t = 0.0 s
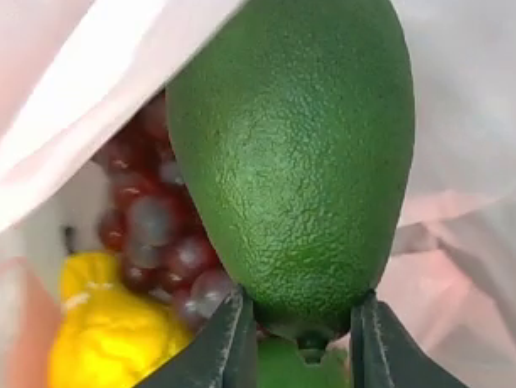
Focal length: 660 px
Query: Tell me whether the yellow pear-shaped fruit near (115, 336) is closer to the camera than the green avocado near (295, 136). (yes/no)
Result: No.
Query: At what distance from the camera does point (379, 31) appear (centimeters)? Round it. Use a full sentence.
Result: Point (379, 31) sits 15 cm from the camera.
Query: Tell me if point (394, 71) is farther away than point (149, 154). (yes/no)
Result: No.
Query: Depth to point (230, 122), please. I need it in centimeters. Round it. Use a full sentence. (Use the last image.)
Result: The estimated depth of point (230, 122) from the camera is 14 cm.
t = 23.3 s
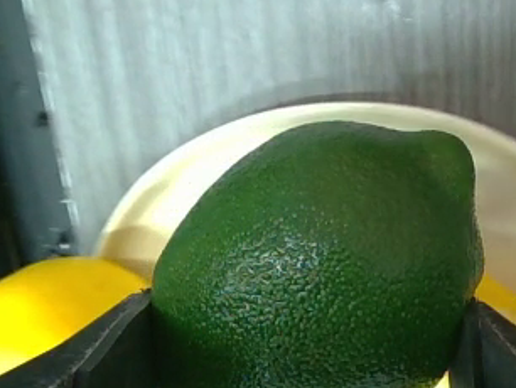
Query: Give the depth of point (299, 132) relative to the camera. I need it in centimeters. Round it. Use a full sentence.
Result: The camera is separated from point (299, 132) by 13 cm.
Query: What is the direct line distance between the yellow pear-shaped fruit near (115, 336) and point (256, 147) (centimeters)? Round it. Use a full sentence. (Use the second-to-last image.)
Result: Measured point to point, the yellow pear-shaped fruit near (115, 336) and point (256, 147) are 13 cm apart.
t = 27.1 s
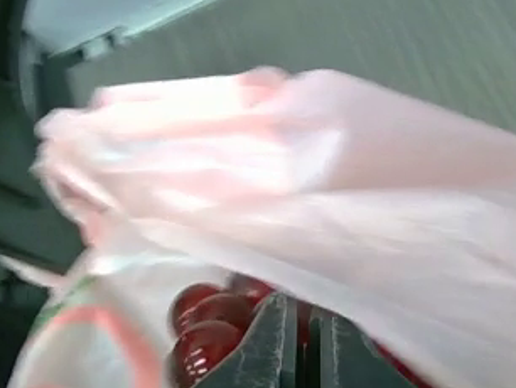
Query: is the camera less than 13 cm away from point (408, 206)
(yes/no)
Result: No.
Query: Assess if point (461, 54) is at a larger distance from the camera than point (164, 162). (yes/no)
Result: Yes.
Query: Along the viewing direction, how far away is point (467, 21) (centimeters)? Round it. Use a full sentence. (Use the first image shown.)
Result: The estimated depth of point (467, 21) from the camera is 32 cm.
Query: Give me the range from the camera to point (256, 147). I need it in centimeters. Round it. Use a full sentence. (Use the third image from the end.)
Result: The range from the camera to point (256, 147) is 14 cm.
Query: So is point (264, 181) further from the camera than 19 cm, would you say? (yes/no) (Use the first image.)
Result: No.
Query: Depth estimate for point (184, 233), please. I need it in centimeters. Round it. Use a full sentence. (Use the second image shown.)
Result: By my estimate, point (184, 233) is 13 cm from the camera.
